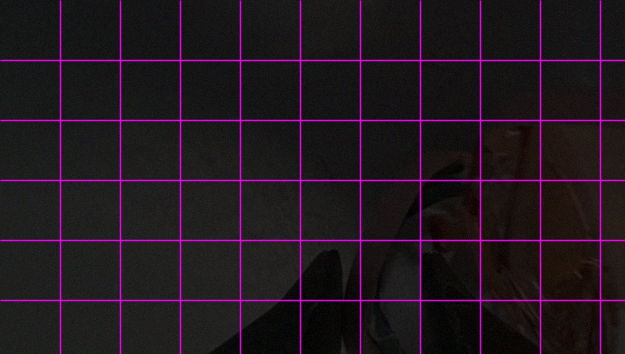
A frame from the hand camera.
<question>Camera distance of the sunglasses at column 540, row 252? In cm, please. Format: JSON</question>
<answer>{"estimate_cm": 16.6}</answer>
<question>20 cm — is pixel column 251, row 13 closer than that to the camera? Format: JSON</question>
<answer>{"estimate": true}</answer>
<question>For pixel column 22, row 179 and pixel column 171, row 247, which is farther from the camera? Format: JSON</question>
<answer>{"estimate": "pixel column 171, row 247"}</answer>
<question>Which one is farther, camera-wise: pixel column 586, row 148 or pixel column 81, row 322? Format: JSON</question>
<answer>{"estimate": "pixel column 81, row 322"}</answer>
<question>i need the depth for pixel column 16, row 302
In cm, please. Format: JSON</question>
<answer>{"estimate_cm": 16.5}</answer>
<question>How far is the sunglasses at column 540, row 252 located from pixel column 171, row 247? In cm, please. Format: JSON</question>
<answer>{"estimate_cm": 9.9}</answer>
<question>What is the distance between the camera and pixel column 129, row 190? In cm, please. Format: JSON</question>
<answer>{"estimate_cm": 15.4}</answer>
